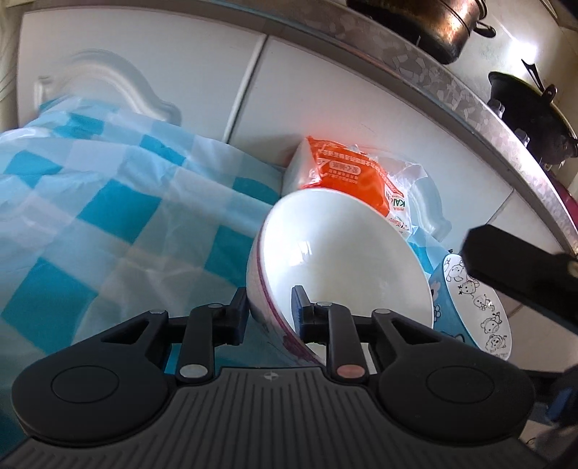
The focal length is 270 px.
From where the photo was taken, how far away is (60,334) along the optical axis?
3.69 inches

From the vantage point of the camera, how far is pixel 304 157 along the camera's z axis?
22.8 centimetres

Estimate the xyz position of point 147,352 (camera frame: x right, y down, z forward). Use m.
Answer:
(-0.037, 0.036, 0.064)

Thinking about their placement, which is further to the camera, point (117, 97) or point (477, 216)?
point (477, 216)

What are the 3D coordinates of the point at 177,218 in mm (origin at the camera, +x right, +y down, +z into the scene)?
(-71, -7, 179)

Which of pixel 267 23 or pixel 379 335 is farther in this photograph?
pixel 267 23

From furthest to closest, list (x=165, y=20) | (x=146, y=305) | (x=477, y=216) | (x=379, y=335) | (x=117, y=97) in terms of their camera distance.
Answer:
(x=477, y=216) > (x=117, y=97) > (x=165, y=20) > (x=146, y=305) > (x=379, y=335)

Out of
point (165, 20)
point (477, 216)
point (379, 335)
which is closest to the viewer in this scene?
point (379, 335)

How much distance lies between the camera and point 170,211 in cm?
18.1

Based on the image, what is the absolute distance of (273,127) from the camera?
250mm

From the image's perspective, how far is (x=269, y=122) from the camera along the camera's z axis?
248 mm

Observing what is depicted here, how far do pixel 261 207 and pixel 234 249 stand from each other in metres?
0.047

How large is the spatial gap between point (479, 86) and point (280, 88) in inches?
30.03

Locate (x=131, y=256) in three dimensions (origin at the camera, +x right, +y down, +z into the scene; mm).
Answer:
(-90, 18, 146)

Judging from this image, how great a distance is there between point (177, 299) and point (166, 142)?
154mm

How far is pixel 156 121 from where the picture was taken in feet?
0.766

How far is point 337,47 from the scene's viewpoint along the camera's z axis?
18.8cm

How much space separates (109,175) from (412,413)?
22.7 cm

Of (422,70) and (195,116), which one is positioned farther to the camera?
(195,116)

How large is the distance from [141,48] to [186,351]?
272 mm

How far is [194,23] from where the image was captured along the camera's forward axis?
0.594 feet

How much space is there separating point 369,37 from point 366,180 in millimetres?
125

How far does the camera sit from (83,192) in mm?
158
